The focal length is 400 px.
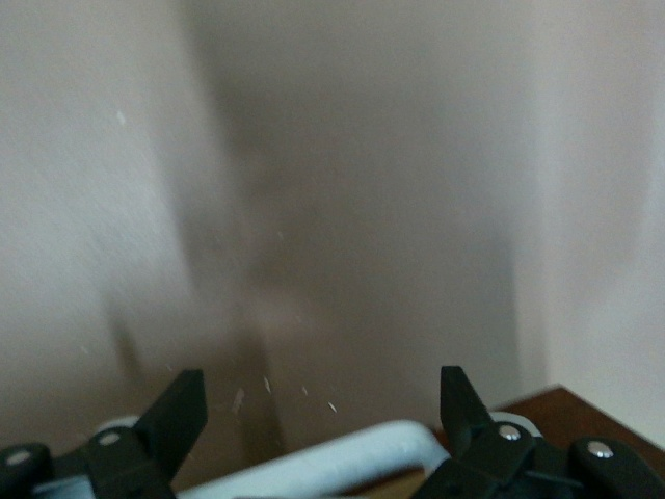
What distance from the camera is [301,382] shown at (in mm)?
271

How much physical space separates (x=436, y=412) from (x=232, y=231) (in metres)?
0.205

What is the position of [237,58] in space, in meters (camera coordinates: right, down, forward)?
(-0.053, -0.106, 0.217)

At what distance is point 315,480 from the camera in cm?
12.4

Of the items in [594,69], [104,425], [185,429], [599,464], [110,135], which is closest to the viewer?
[599,464]

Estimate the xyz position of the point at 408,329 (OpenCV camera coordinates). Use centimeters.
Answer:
(5.1, 5.3, 28.3)

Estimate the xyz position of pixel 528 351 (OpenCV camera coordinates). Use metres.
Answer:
(0.153, 0.077, 0.317)

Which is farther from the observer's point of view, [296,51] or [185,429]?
[296,51]

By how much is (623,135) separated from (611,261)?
9.6 cm

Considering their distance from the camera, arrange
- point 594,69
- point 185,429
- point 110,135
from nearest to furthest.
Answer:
point 185,429 → point 110,135 → point 594,69

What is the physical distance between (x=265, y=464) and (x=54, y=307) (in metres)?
0.167

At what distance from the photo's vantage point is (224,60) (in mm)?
215

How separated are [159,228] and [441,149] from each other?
178mm

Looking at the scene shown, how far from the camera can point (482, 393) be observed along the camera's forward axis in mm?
315

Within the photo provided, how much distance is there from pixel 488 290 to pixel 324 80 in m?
0.184

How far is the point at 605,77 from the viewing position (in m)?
0.278

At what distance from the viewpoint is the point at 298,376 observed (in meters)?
0.269

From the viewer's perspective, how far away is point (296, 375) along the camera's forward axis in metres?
0.268

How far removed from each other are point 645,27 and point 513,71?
10.7cm

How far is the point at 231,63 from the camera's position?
8.52 inches

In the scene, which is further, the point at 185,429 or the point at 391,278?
the point at 391,278

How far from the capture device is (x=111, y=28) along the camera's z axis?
0.199m

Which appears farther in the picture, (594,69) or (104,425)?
(594,69)
